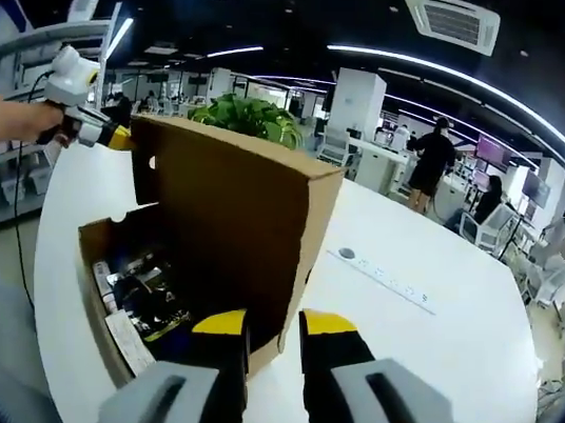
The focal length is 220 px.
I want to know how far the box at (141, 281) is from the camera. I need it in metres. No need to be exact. 0.23 m
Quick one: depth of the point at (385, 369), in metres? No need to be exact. 0.05 m
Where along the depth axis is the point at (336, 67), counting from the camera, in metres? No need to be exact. 4.97 m
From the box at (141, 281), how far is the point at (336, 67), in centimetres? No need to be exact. 640 cm
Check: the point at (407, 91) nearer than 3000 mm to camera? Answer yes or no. no
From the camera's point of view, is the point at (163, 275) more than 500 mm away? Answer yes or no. no
